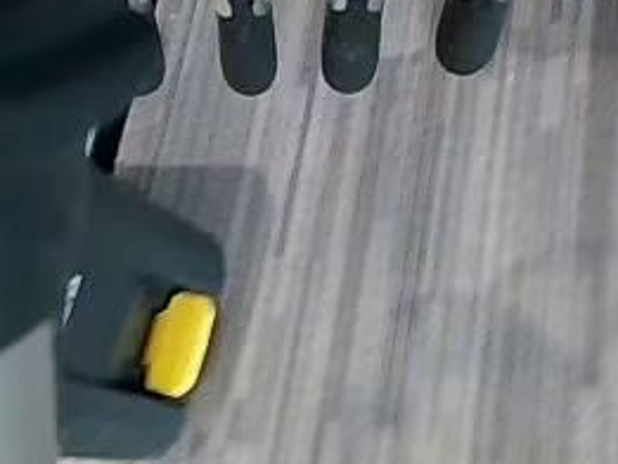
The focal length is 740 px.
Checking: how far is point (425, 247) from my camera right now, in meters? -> 0.793
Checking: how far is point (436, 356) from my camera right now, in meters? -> 0.745
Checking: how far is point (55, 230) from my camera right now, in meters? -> 0.056
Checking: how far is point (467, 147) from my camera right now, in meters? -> 0.813
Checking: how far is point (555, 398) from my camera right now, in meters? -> 0.682
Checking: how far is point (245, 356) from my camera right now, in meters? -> 0.850
